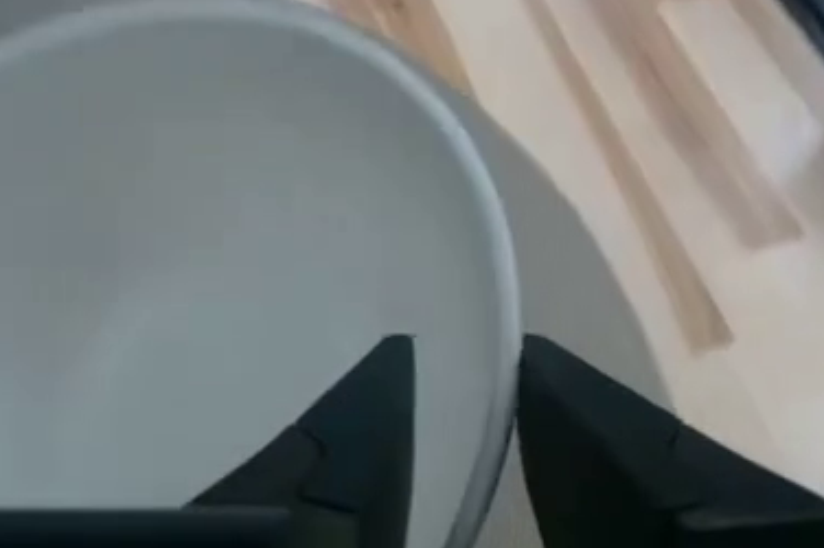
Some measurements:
Q: Side offset from my fingertips to the white bowl located at 93,286?
A: It comes to 77 millimetres to the left.
Q: Along the approach axis, how far is the white bowl located at 93,286 ahead of the jaws?
A: Looks like 43 millimetres.
